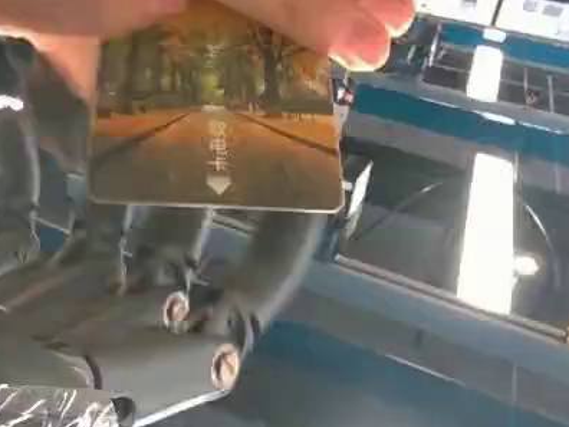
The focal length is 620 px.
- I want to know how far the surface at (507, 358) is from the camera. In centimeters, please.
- 234.6 centimeters
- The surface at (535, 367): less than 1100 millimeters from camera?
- No
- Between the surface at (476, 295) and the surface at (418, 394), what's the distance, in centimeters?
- 44.5 centimeters
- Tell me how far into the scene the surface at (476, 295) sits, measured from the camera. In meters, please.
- 2.412 meters
